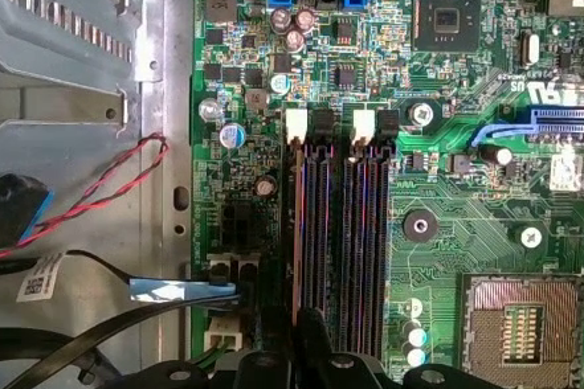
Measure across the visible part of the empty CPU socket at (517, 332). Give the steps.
Actual size ≈ 4.2 cm
Edge pixels: (464, 331), (580, 335)
Size in the image = √((580 - 464)² + (335 - 331)²) = 116 px
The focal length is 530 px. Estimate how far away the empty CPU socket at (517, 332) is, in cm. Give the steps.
Distance from the camera = focal length × actual size / size in the image = 530 × 4.2 / 116 = 19.2 cm
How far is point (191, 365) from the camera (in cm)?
11.0
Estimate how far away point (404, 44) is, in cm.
17.8
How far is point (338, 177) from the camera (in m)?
0.177
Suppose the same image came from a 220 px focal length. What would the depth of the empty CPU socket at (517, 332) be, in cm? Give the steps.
Distance from the camera = focal length × actual size / size in the image = 220 × 4.2 / 116 = 8.0 cm
